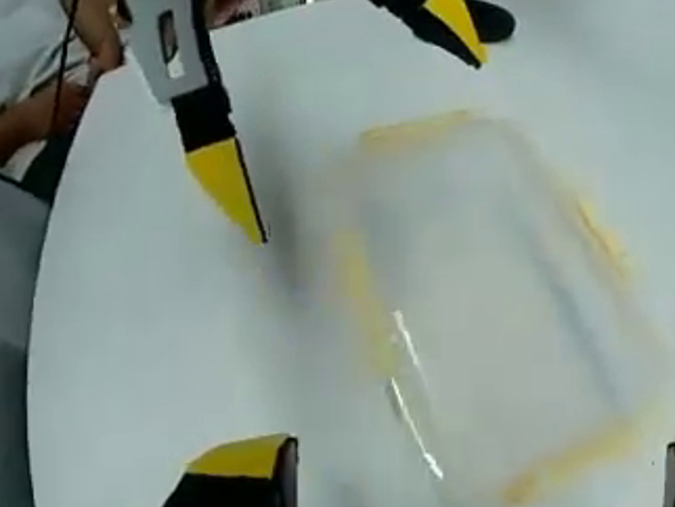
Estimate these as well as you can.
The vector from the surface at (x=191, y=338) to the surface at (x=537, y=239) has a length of nine inches.
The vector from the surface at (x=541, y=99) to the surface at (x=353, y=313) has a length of nine inches.
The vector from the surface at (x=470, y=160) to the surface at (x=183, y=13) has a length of nine inches.
